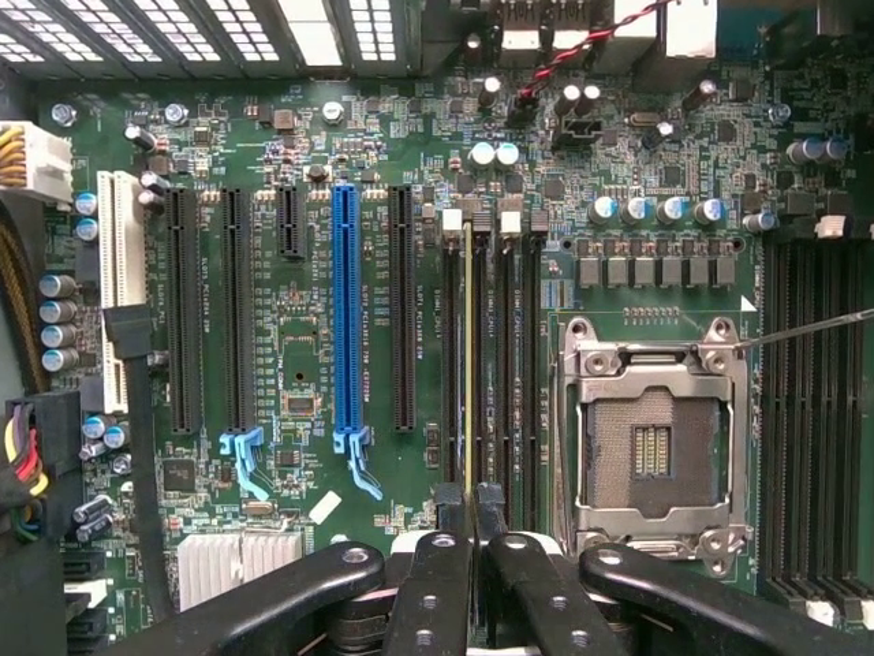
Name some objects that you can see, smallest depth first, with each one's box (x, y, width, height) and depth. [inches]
1. black flat cable: [102, 305, 73, 317]; 7.3 in
2. white PCI slot: [97, 171, 49, 243]; 7.5 in
3. silver cylindrical capacitor: [123, 124, 34, 28]; 7.5 in
4. black PCIe slot: [221, 189, 34, 244]; 7.7 in
5. silver cylindrical capacitor: [38, 275, 40, 24]; 7.7 in
6. silver cylindrical capacitor: [478, 77, 23, 32]; 7.7 in
7. silver cylindrical capacitor: [41, 347, 38, 26]; 7.8 in
8. blue PCIe slot: [332, 184, 50, 316]; 7.8 in
9. black RAM slot: [276, 186, 31, 75]; 7.8 in
10. silver cylindrical capacitor: [41, 324, 35, 24]; 7.8 in
11. silver cylindrical capacitor: [38, 299, 40, 25]; 7.8 in
12. silver cylindrical capacitor: [468, 142, 28, 27]; 7.8 in
13. black PCIe slot: [167, 189, 35, 246]; 7.8 in
14. silver cylindrical capacitor: [587, 197, 32, 29]; 7.9 in
15. black PCIe slot: [388, 186, 29, 244]; 7.9 in
16. silver cylindrical capacitor: [694, 198, 30, 29]; 7.9 in
17. silver cylindrical capacitor: [787, 137, 38, 28]; 7.9 in
18. silver cylindrical capacitor: [75, 514, 38, 29]; 7.9 in
19. silver cylindrical capacitor: [743, 210, 34, 24]; 7.9 in
20. silver cylindrical capacitor: [72, 495, 41, 30]; 8.0 in

